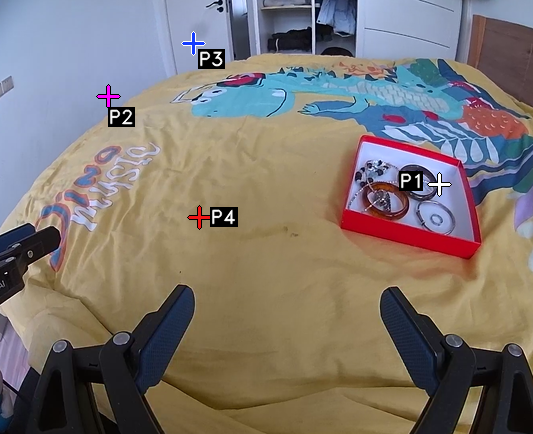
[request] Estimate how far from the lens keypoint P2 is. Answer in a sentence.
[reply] It's 1499 millimeters away.
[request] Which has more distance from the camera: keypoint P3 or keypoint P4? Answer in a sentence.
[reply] Keypoint P3 is deeper.
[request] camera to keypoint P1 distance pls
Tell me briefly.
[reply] 356 millimeters.
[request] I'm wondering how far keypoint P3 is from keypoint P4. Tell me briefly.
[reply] Around 2194 millimeters, point to point.
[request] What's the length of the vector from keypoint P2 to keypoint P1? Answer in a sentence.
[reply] I get 2162 millimeters.
